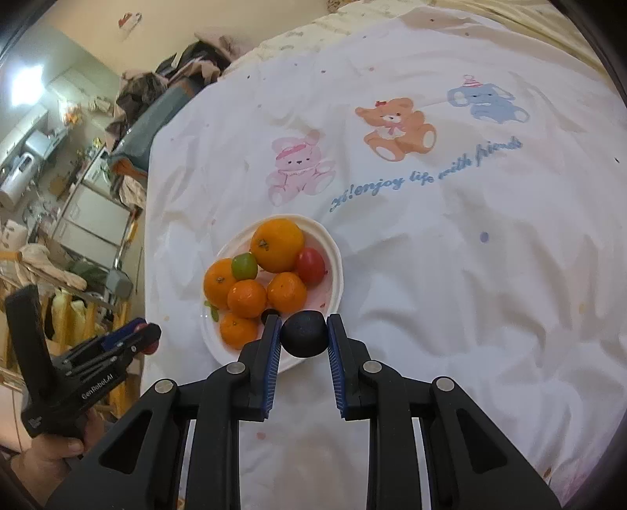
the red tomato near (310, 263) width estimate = 3 cm
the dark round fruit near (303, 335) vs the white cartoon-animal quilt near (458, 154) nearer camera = The dark round fruit
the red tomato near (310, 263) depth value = 25 cm
